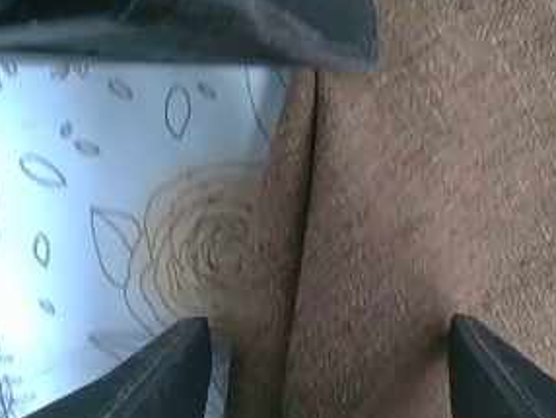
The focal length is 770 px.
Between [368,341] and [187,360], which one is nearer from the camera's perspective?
[187,360]

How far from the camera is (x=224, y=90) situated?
0.492ft

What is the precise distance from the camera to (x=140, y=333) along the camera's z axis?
153 mm

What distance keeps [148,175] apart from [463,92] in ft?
0.207

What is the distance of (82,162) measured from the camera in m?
0.149

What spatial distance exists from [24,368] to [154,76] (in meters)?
0.062

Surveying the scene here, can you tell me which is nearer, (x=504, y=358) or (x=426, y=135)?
(x=504, y=358)

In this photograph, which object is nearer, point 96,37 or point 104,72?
point 96,37

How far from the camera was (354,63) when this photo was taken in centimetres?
12.2

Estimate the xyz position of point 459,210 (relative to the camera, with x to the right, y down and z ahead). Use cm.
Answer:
(3.6, 0.0, 14.9)

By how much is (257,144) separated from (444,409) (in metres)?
0.066

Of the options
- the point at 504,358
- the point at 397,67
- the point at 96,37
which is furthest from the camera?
the point at 397,67

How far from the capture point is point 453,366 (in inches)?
5.42

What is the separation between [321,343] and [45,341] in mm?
54

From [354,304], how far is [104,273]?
4.9 cm

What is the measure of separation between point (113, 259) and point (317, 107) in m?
0.049

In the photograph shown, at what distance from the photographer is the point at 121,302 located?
0.499ft

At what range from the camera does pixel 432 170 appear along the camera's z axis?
0.484 ft

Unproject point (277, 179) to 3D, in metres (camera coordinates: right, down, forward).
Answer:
(0.000, -0.006, 0.149)

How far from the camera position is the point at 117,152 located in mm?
149

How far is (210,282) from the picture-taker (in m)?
0.154

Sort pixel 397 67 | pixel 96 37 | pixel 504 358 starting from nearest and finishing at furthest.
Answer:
pixel 96 37 < pixel 504 358 < pixel 397 67

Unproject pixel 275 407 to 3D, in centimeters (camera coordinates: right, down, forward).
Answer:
(0.0, 4.0, 15.3)
